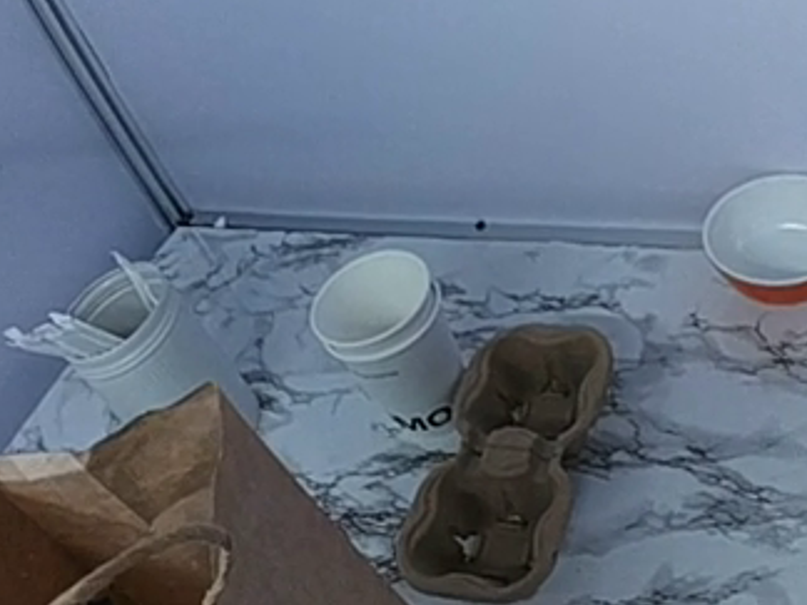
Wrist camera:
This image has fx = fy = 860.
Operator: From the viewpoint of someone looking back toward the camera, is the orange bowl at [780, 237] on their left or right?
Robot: Left.
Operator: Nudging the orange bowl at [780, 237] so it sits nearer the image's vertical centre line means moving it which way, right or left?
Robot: Left.
